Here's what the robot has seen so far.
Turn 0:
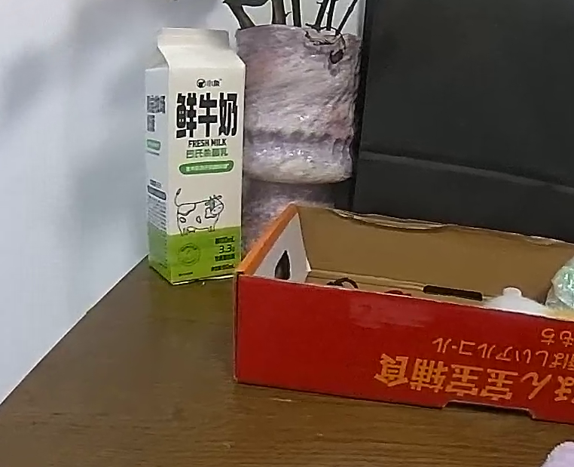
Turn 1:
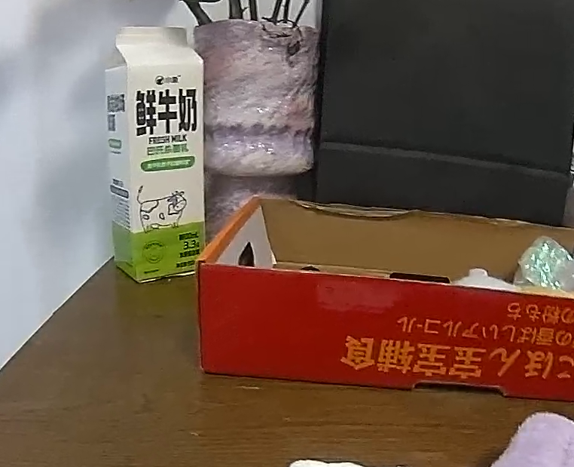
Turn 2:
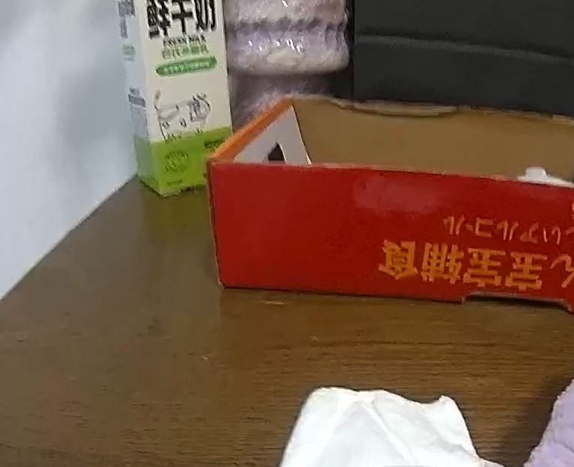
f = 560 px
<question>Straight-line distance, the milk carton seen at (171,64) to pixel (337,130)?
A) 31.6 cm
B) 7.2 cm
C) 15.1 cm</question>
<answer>C</answer>
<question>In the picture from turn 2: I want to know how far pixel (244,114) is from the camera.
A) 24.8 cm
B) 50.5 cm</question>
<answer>B</answer>
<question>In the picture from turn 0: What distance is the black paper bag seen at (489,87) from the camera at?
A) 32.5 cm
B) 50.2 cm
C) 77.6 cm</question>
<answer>B</answer>
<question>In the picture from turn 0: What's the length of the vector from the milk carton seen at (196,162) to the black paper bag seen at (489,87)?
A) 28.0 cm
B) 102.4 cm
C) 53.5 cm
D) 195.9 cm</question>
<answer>A</answer>
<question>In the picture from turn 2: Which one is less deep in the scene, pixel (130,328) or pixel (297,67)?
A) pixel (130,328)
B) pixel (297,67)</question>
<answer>A</answer>
